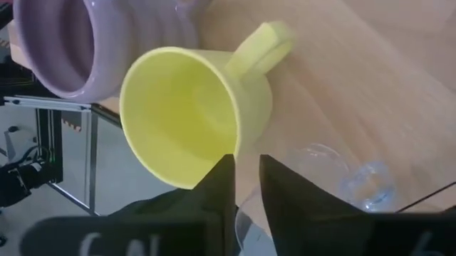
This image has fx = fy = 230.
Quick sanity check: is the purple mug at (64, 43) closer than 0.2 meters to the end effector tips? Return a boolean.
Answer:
true
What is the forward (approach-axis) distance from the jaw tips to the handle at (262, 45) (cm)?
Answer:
~3.3 centimeters
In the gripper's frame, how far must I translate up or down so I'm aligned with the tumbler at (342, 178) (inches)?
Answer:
down: 2.1 inches
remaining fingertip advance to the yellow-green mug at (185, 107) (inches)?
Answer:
~3.6 inches
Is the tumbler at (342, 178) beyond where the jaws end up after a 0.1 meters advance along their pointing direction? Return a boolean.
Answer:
false
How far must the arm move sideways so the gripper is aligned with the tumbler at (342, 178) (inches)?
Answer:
right: 3.4 inches
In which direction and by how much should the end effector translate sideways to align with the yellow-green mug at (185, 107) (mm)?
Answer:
left: 45 millimeters
